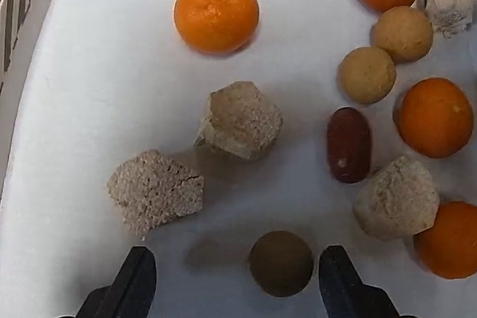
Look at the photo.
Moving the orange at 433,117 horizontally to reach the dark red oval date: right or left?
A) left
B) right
A

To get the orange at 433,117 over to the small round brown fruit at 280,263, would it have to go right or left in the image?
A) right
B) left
B

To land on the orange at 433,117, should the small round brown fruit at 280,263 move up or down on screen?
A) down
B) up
B

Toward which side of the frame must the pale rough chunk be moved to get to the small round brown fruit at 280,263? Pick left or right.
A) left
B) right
A

